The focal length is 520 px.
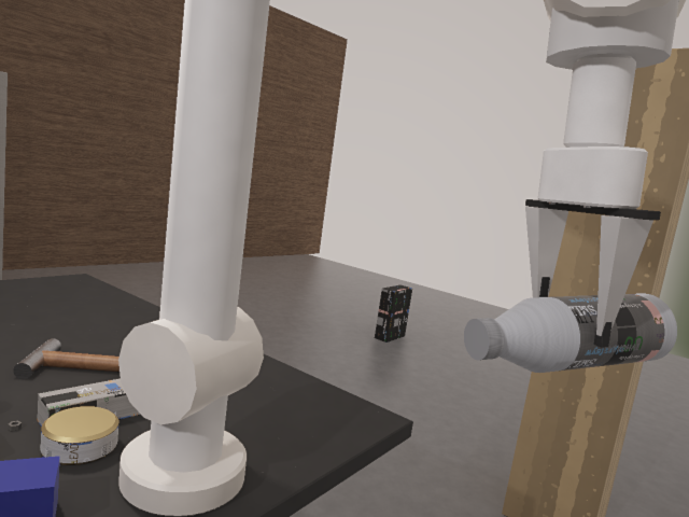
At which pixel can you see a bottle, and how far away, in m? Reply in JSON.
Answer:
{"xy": [573, 333], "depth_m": 0.380}

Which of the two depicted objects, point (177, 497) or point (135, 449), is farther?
point (135, 449)

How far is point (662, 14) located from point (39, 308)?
3.892 ft

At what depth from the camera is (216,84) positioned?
49.8cm

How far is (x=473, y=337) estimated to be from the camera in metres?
0.384

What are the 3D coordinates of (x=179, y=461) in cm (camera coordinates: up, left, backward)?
(-22.0, 17.9, -56.5)

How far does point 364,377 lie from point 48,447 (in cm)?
223.1

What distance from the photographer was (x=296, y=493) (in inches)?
24.31

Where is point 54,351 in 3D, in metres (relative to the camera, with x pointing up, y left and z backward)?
(-0.152, 0.472, -0.850)

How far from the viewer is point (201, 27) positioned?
491mm

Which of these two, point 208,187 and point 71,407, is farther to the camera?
point 71,407

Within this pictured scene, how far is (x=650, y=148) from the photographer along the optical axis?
1.436 m

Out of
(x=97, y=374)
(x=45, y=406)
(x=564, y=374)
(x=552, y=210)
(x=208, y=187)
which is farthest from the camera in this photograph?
(x=564, y=374)

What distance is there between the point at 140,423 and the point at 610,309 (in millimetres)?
614

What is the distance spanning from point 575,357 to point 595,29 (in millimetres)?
228

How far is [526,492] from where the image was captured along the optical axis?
5.565ft

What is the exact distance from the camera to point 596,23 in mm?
347

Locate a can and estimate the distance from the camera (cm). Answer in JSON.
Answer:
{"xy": [80, 435], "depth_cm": 60.9}

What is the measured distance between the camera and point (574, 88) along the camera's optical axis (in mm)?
383
